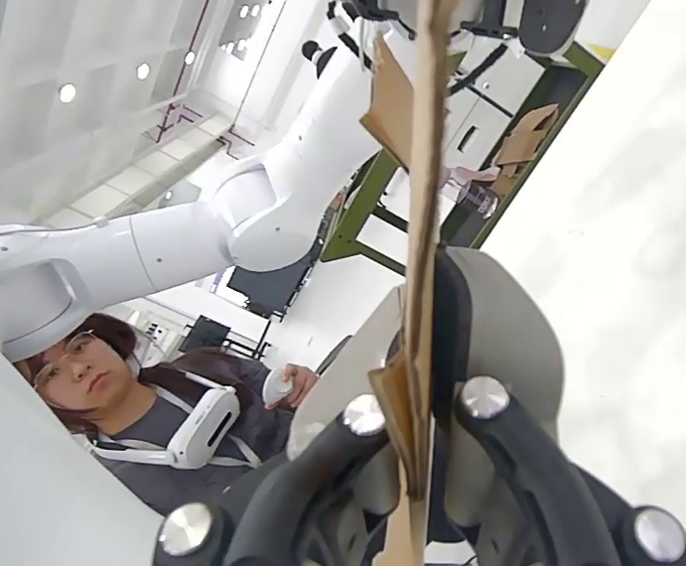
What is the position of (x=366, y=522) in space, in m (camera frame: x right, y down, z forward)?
(0.004, 0.044, 0.087)

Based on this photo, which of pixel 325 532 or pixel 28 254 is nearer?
pixel 325 532

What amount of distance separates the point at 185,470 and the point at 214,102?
262.45 inches

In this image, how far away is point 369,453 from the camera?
8.2 centimetres

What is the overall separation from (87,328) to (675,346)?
3.091ft

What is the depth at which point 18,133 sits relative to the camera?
536.1cm

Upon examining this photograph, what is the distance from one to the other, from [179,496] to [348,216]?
0.664 m

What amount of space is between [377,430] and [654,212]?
1.372 ft

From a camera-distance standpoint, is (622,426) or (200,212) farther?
(200,212)

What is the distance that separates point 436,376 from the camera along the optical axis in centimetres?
10.1

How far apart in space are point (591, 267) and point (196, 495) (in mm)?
818

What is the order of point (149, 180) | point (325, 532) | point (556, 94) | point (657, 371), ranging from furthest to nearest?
1. point (149, 180)
2. point (556, 94)
3. point (657, 371)
4. point (325, 532)

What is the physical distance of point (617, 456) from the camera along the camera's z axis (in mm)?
325

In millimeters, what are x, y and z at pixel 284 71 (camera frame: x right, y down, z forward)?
(-772, -2692, 6265)

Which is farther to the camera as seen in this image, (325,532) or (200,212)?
(200,212)

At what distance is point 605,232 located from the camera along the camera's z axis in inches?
17.68

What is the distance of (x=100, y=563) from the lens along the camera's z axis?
1.268 ft

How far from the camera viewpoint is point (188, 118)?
687.5 centimetres

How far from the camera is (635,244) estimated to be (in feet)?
1.298

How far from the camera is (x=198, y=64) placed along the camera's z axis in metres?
6.747

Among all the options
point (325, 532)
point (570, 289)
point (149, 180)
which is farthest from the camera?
point (149, 180)

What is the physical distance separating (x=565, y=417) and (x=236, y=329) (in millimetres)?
5657

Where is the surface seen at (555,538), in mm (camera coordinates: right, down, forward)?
(29, 36, 61)
